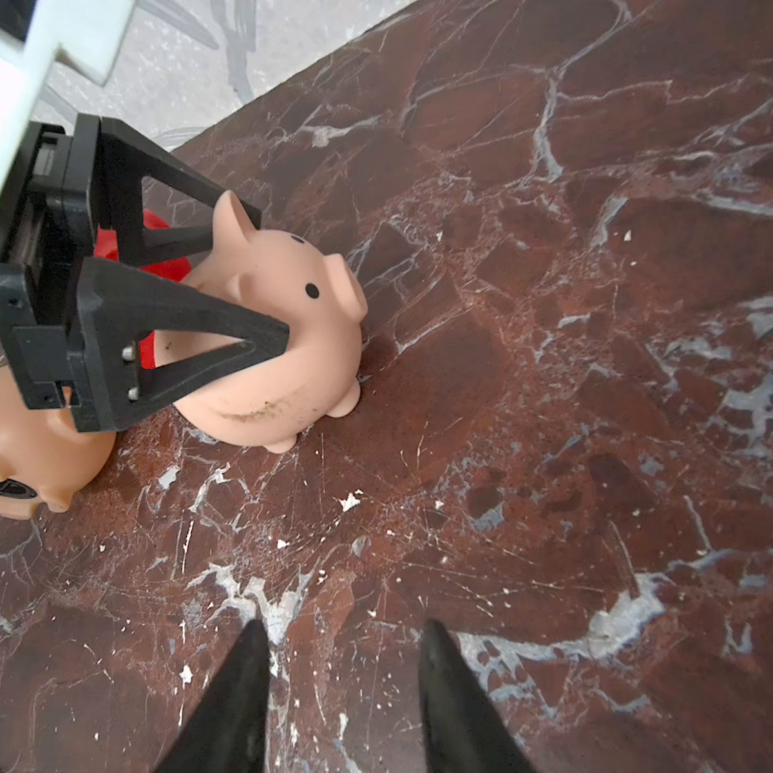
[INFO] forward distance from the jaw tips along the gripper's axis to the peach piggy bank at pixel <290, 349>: 13.0 centimetres
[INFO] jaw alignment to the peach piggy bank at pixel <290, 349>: 2.4 centimetres left, 1.2 centimetres up
